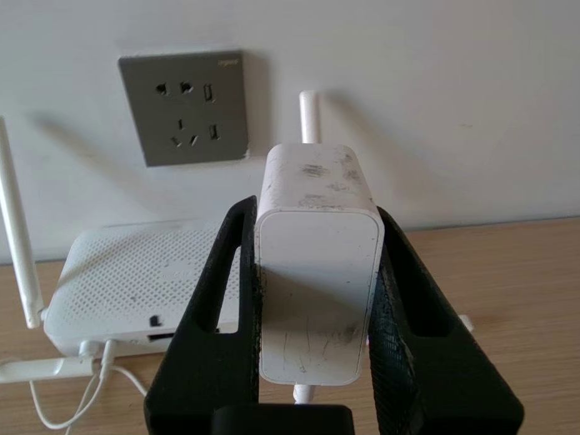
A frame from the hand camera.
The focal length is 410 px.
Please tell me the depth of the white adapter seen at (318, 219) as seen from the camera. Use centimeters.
The distance from the camera to the white adapter seen at (318, 219) is 8.7 cm.
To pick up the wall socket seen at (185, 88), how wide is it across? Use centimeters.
The wall socket seen at (185, 88) is approximately 8.2 cm in width.
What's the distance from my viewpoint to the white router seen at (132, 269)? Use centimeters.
Looking through the camera, the white router seen at (132, 269) is about 33.4 cm away.
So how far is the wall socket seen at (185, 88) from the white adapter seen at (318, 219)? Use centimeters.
The vector from the wall socket seen at (185, 88) to the white adapter seen at (318, 219) has a length of 23.8 cm.
